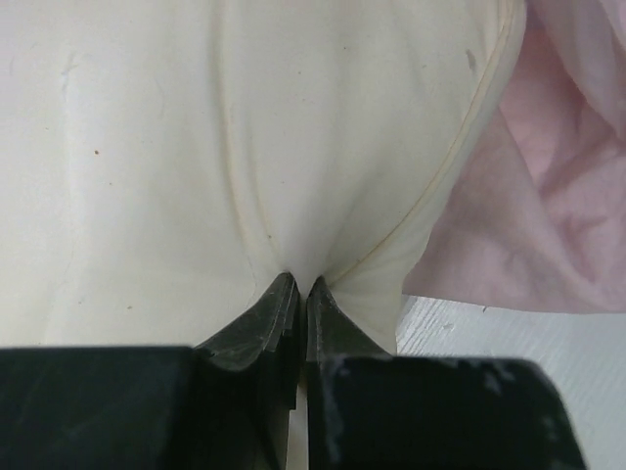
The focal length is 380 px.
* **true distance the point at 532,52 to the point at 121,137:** 8.6 inches
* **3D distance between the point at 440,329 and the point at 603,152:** 4.7 inches
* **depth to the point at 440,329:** 7.9 inches
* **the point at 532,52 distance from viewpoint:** 7.5 inches
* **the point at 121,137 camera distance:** 8.1 inches
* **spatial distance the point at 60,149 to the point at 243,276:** 5.0 inches
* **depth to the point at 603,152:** 7.4 inches
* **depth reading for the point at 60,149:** 8.3 inches
